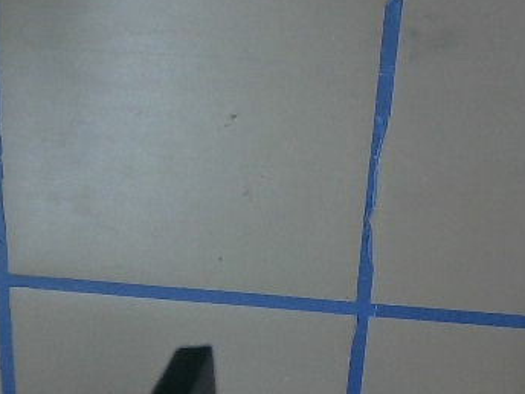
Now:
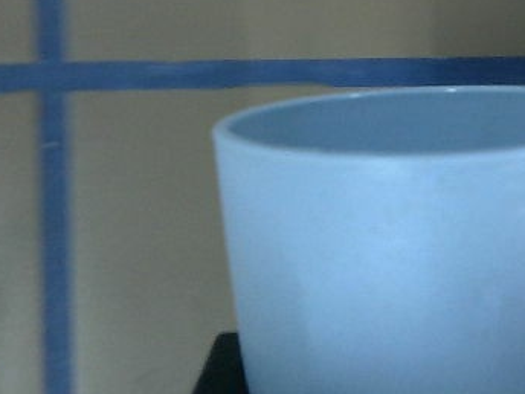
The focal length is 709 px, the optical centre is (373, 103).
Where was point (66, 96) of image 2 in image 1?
out of view
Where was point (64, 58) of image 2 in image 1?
out of view
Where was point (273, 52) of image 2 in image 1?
out of view
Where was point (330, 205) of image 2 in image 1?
out of view
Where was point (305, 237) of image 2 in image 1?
out of view
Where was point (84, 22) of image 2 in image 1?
out of view
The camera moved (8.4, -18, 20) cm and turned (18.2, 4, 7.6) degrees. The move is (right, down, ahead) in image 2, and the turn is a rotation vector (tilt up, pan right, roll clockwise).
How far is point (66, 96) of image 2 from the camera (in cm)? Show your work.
In image 1: out of view, so can't triangulate
Depth ~ 23.8 cm
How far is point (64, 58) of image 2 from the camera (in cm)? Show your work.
In image 1: out of view, so can't triangulate
Depth ~ 23.9 cm
